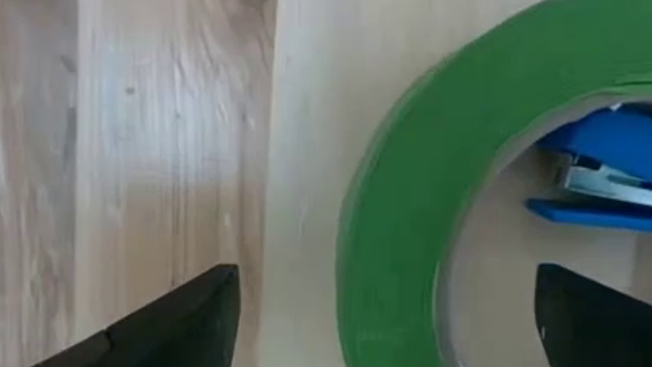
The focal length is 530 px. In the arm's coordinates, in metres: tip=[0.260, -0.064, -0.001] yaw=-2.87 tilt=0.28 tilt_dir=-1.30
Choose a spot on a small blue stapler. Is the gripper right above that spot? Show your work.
Small blue stapler: pixel (641, 188)
Where the gripper would land: (391, 286)
Error right in the picture ≈ 0.049 m
Error up in the picture ≈ 0.021 m
Picture right, in the arm's axes = (cos(yaw), sin(yaw)) = (cos(-2.87), sin(-2.87)) = (-0.963, -0.268)
Picture up, in the arm's axes = (-sin(yaw), cos(yaw)) = (0.268, -0.963)
Move = error right · picture right + error up · picture up = 0.049 · (-0.963, -0.268) + 0.021 · (0.268, -0.963) = (-0.042, -0.033) m
Goal = tip + move = (0.260, -0.064) + (-0.042, -0.033) = (0.218, -0.097) m
Distance to move = √((-0.042)² + (-0.033)²) = 0.053 m
Lined up (within 0.02 m)? 0.053 ≥ 0.02, so no
